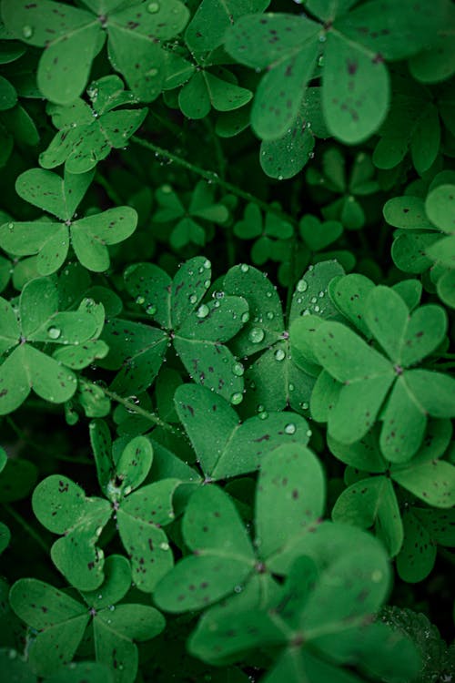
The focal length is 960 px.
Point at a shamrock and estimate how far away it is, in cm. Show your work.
Position in the image: (232, 540)
Edge pixels: (161, 607), (319, 465)
Size in pixels = √((319 − 161)² + (607 − 465)²) = 212 px
Actual size ≈ 3.6 cm
Distance = focal length × actual size / size in pixels = 960 × 3.6 / 212 = 16.3 cm
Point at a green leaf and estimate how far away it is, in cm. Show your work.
Position in the image: (232, 433)
Edge pixels: (180, 419), (306, 442)
Size in pixels = √((306 − 180)² + (442 − 419)²) = 128 px
Actual size ≈ 2.5 cm
Distance = focal length × actual size / size in pixels = 960 × 2.5 / 128 = 18.8 cm
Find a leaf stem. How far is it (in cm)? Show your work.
Position in the image: (212, 178)
Edge pixels: (132, 137), (296, 222)
Size in pixels = √((296 − 132)² + (222 − 137)²) = 185 px
Actual size ≈ 4.3 cm
Distance = focal length × actual size / size in pixels = 960 × 4.3 / 185 = 22.3 cm
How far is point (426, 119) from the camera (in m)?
0.205
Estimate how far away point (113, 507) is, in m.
0.191
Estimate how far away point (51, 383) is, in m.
0.191
